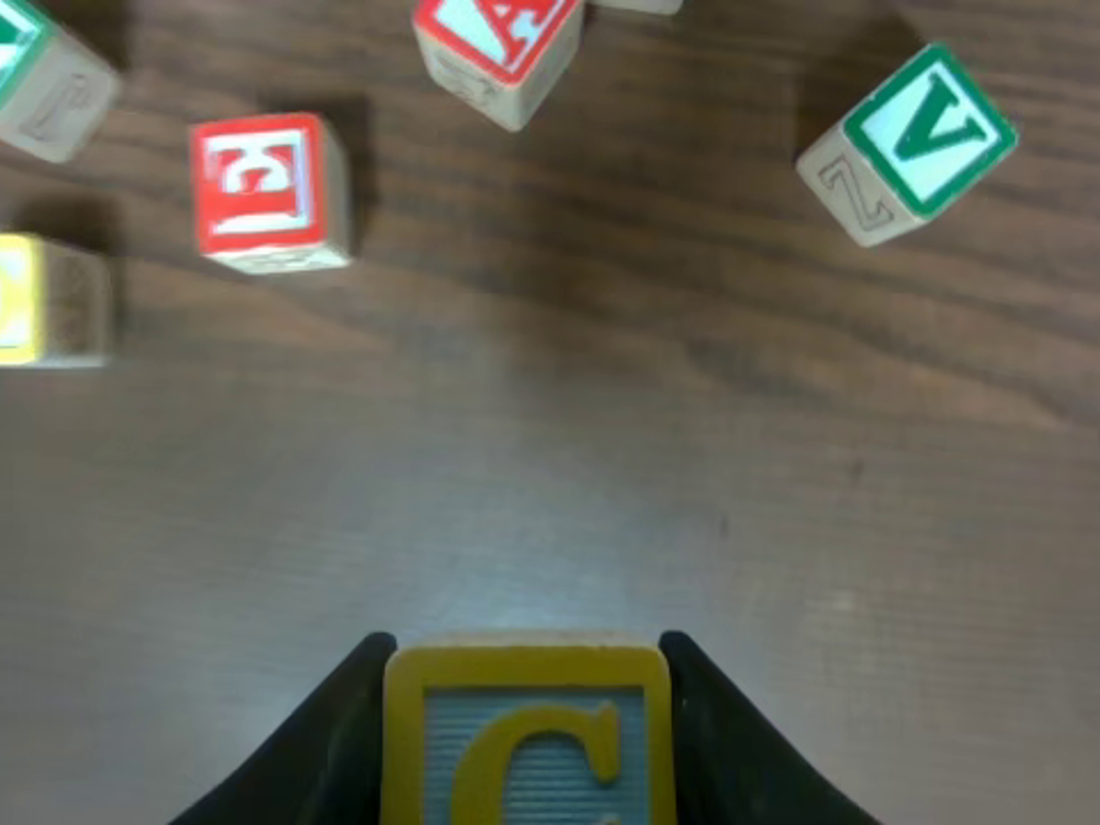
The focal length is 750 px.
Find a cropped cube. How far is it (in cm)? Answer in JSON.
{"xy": [498, 46], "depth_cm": 16.6}
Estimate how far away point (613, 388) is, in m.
0.198
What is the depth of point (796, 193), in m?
0.195
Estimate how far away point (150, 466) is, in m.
0.201
